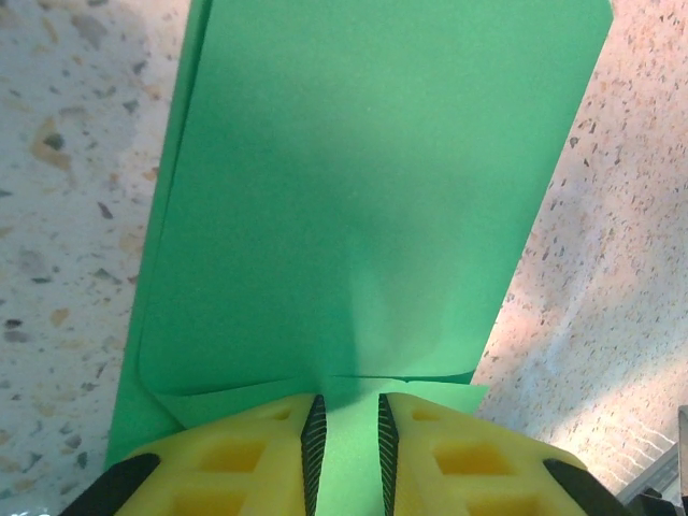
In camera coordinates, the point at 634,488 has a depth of 34.1 cm.
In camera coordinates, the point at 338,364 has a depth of 9.3 cm.
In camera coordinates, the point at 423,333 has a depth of 10.7 cm.
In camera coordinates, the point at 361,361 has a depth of 9.7 cm.
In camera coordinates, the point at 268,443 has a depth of 6.7 cm.
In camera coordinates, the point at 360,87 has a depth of 7.4 cm.
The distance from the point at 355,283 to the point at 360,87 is 3.8 cm.
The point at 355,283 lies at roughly 8.8 cm from the camera.
